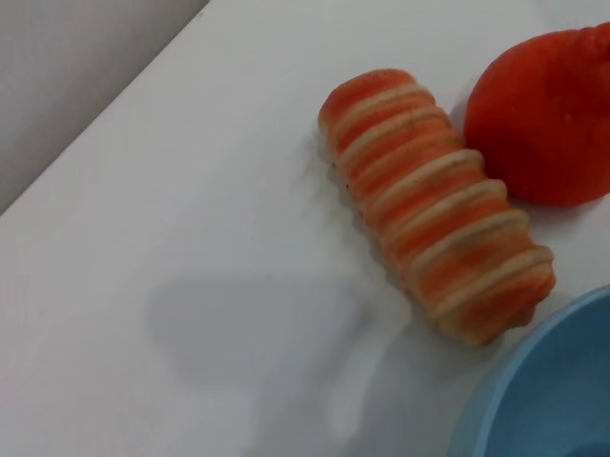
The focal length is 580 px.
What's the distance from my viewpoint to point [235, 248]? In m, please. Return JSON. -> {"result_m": 0.292}
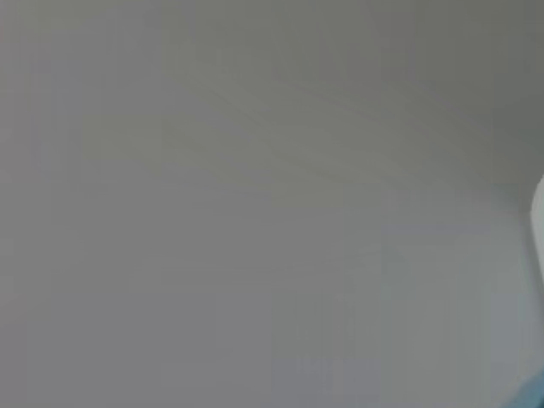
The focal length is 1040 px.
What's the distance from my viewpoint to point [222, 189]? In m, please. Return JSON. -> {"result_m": 0.643}
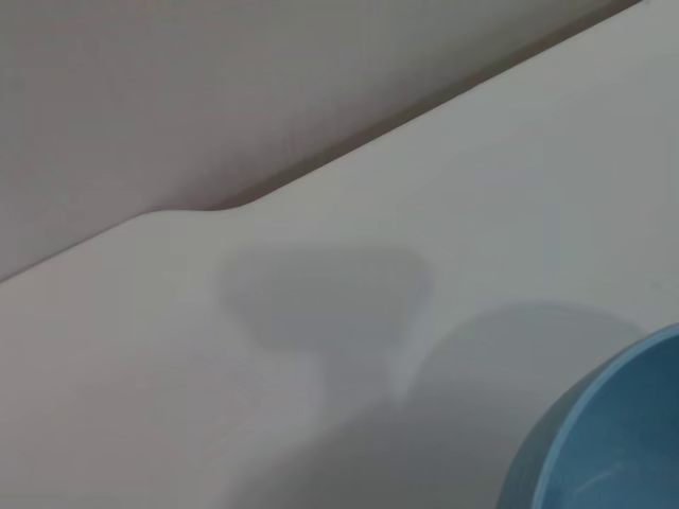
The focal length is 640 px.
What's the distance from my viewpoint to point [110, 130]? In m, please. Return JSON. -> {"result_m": 0.287}
